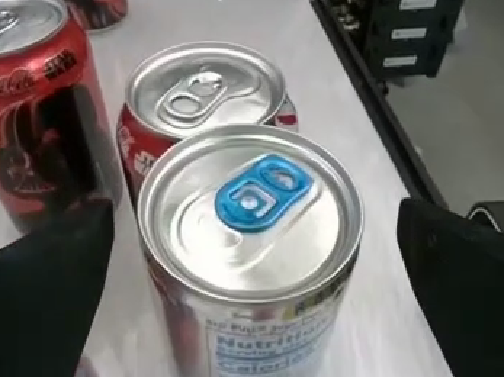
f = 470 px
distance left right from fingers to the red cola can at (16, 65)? That's 8.5 centimeters left.
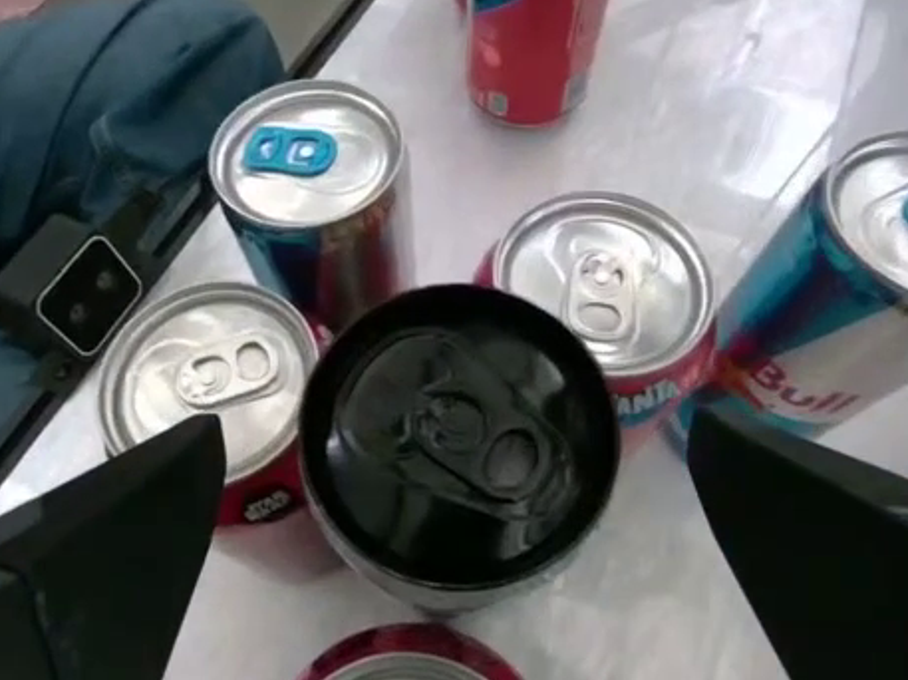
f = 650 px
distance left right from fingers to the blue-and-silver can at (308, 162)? That's 3.3 centimeters left.
